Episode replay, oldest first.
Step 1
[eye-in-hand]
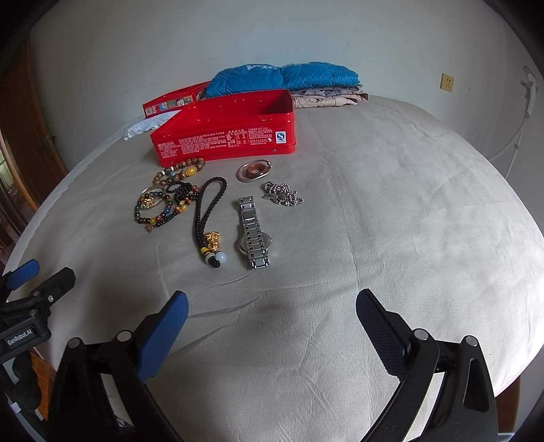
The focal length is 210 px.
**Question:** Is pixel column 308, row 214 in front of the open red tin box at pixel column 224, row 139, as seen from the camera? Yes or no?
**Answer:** Yes

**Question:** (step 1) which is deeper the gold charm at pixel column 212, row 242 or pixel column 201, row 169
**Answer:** Pixel column 201, row 169

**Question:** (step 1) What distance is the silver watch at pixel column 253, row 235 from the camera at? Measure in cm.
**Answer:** About 19.9 cm

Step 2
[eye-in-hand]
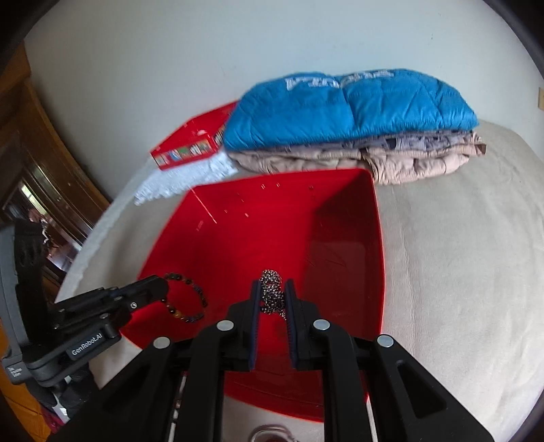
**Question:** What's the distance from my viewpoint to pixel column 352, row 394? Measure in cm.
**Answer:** About 4.2 cm

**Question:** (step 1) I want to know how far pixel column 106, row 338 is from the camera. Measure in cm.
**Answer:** About 13.4 cm

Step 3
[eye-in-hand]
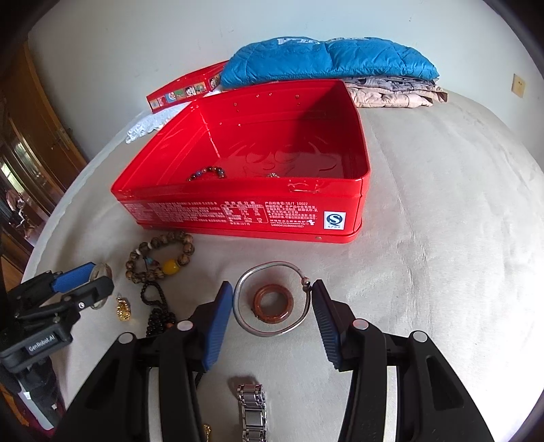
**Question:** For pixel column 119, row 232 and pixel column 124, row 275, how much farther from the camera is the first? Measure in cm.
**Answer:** About 4.2 cm

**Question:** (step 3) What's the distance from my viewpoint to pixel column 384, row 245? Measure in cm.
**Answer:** About 15.5 cm

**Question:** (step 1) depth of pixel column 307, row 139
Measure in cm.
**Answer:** About 35.0 cm

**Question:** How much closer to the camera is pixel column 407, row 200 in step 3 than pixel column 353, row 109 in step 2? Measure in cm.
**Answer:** 9.1 cm

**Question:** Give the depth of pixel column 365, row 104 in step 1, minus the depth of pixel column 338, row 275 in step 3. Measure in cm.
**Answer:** 39.5 cm

